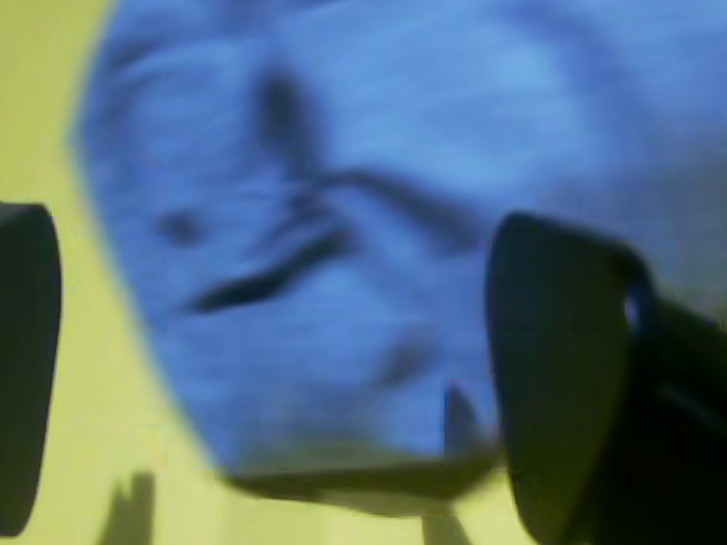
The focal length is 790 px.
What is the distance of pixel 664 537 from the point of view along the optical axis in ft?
0.262

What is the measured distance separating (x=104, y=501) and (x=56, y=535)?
0.051 feet

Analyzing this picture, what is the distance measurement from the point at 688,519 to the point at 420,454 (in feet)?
0.425

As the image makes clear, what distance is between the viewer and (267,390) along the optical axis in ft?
0.664

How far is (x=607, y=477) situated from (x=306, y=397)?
122 mm

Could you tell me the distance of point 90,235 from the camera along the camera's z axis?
242mm

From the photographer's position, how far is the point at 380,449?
7.94 inches

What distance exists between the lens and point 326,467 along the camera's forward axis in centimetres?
20.4

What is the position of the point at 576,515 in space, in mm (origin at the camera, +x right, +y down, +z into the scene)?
(23, 27, 90)

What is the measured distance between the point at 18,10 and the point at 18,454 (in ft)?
0.805

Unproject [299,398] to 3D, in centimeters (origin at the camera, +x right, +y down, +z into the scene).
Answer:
(-1.7, 3.2, 20.1)

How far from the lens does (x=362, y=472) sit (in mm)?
215

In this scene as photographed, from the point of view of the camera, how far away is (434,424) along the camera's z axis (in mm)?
204

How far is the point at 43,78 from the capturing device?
0.891 ft

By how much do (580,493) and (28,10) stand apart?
275 mm

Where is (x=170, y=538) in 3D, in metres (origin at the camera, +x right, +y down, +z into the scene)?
(-0.052, 0.072, 0.207)

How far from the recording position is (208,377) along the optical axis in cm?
20.5
